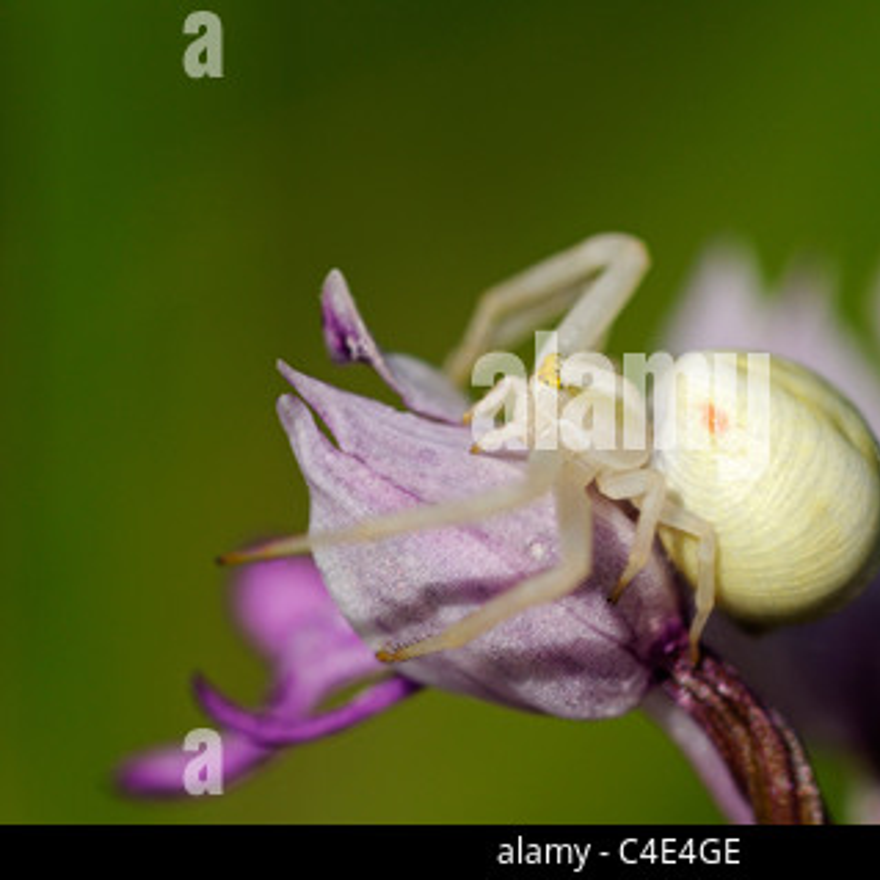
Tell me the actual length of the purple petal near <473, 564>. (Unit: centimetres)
Tip to tip, the purple petal near <473, 564> measures about 1.1 cm.

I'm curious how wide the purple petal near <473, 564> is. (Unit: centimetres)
Width-wise, the purple petal near <473, 564> comes in at 0.6 cm.

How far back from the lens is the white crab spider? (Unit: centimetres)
Seen from the camera, the white crab spider lies at a depth of 7.0 cm.

